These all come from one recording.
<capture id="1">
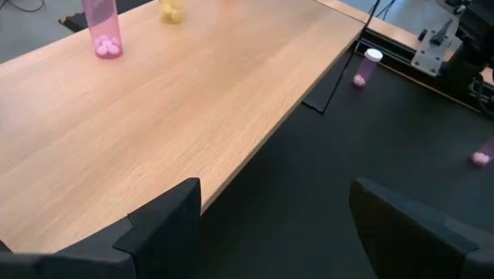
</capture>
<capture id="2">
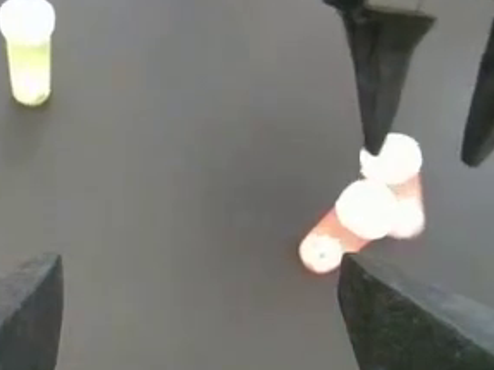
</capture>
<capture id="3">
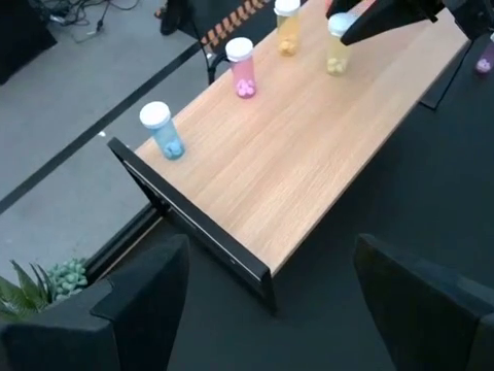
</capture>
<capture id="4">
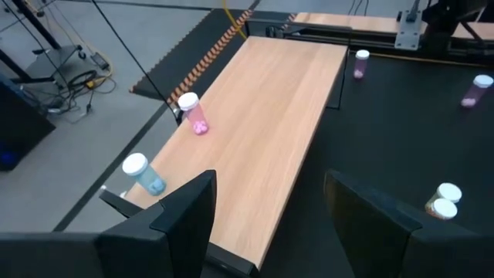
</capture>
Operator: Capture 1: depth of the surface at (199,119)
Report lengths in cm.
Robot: 22.5 cm
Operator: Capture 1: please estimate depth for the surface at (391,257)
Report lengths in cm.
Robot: 8.0 cm
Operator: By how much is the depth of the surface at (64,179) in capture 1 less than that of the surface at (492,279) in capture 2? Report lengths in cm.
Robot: 18.0 cm
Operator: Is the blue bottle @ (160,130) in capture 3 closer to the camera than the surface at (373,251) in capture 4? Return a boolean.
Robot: false
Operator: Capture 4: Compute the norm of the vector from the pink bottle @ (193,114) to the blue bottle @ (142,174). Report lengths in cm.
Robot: 10.2 cm
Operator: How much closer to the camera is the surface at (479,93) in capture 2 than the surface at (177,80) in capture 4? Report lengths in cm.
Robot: 183.0 cm
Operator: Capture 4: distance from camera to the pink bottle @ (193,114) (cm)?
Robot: 33.8 cm
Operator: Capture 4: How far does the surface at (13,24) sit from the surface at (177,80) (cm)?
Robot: 281.3 cm
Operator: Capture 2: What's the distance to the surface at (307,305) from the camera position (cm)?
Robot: 30.9 cm
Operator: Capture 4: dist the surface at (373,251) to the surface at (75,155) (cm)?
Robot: 219.0 cm
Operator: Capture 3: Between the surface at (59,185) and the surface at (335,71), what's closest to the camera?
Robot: the surface at (335,71)
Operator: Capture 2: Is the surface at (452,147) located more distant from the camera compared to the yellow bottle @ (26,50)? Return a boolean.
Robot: true
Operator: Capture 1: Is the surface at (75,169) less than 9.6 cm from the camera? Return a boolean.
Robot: false
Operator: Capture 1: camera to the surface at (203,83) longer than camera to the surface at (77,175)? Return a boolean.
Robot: true
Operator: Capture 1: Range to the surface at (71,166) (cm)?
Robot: 18.2 cm
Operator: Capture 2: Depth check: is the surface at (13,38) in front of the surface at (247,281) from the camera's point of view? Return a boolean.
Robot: true
